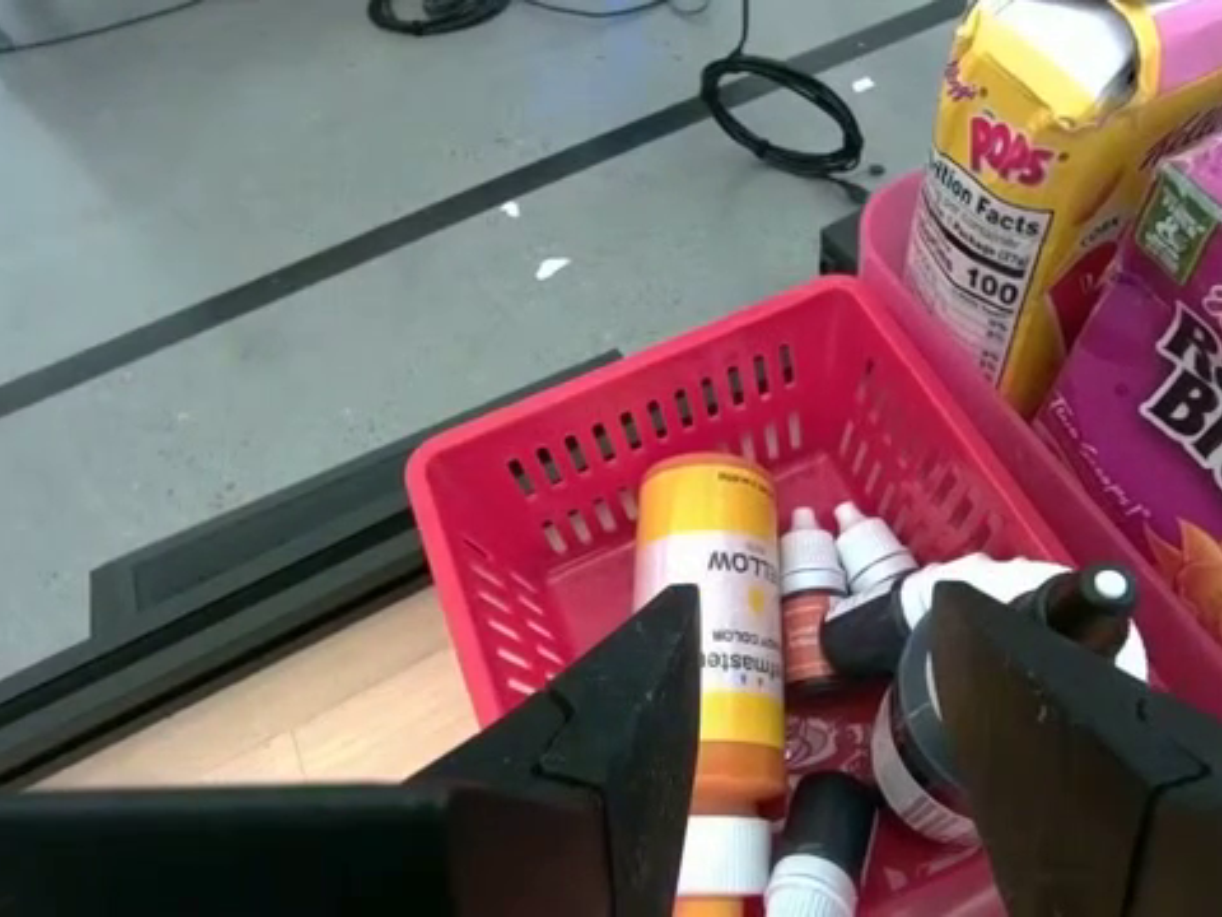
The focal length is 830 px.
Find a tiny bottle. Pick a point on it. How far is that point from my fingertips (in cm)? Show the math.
Where the fingertips would meet: pixel (811, 611), depth ≈ 11.0 cm
Tiny bottle: pixel (826, 839), depth ≈ 15.6 cm
Ahead = object depth - fingertip depth = 15.6 - 11.0 = 4.6 cm
Right of the fingertips ≈ 0.7 cm
Down from the fingertips ≈ 5.2 cm
Distance = sqrt(ahead^2 + right^2 + down^2) = sqrt(4.6^2 + 0.7^2 + 5.2^2) = 7.0 cm
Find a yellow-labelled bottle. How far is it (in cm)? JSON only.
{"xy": [709, 518], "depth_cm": 18.6}
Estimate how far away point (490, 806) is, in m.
0.040
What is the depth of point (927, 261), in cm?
16.9
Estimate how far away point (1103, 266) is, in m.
0.153
